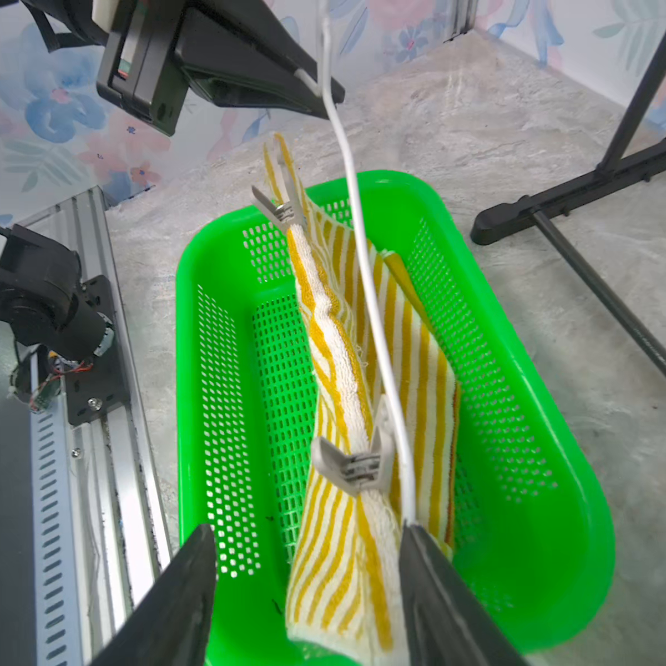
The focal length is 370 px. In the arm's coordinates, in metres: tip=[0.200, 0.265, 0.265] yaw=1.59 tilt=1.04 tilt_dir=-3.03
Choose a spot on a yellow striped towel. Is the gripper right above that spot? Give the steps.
Yellow striped towel: at (333, 625)
Where the gripper would land: (365, 575)
Error right in the picture ~ -0.014 m
Error up in the picture ~ -0.025 m
Picture right, in the arm's axes = (cos(yaw), sin(yaw)) = (cos(1.59), sin(1.59)) = (-0.019, 1.000)
Picture up, in the arm's axes = (-sin(yaw), cos(yaw)) = (-1.000, -0.019)
Move = error right * picture right + error up * picture up = -0.014 * (-0.019, 1.000) + (-0.025) * (-1.000, -0.019) = (0.025, -0.014) m
New position = tip + move = (0.200, 0.265) + (0.025, -0.014) = (0.225, 0.251) m
Distance to move = sqrt(0.025**2 + (-0.014)**2) = 0.029 m
Lined up (within 0.02 m)? 0.029 >= 0.02, so no
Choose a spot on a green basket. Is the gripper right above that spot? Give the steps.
Green basket: at (536, 549)
Where the gripper would land: (365, 575)
Error right in the picture ~ 0.117 m
Error up in the picture ~ 0.013 m
Picture right, in the arm's axes = (cos(yaw), sin(yaw)) = (cos(1.59), sin(1.59)) = (-0.019, 1.000)
Picture up, in the arm's axes = (-sin(yaw), cos(yaw)) = (-1.000, -0.019)
Move = error right * picture right + error up * picture up = 0.117 * (-0.019, 1.000) + 0.013 * (-1.000, -0.019) = (-0.015, 0.117) m
New position = tip + move = (0.200, 0.265) + (-0.015, 0.117) = (0.185, 0.382) m
Distance to move = sqrt((-0.015)**2 + 0.117**2) = 0.118 m
Lined up (within 0.02 m)? 0.118 >= 0.02, so no
